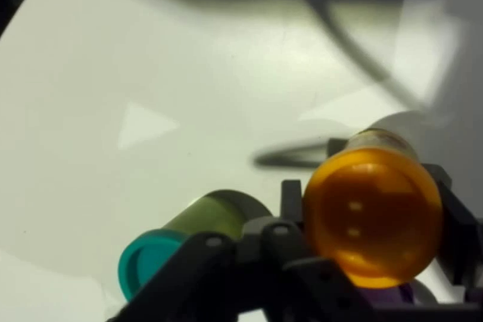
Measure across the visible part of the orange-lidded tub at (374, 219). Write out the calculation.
Real size ≈ 4.9 cm
Edge pixels: (325, 160), (429, 264)
Size in the image = √((429 − 325)² + (264 − 160)²) = 147 px
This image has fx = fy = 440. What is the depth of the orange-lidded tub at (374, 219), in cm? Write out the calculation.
Distance from the camera = focal length × real size ÷ size in the image = 440 × 4.9 ÷ 147 = 14.7 cm
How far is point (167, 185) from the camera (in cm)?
24.2
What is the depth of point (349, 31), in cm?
18.8
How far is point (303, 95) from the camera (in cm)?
20.3
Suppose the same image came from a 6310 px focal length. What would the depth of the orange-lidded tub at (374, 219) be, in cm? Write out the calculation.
Distance from the camera = focal length × real size ÷ size in the image = 6310 × 4.9 ÷ 147 = 210.3 cm
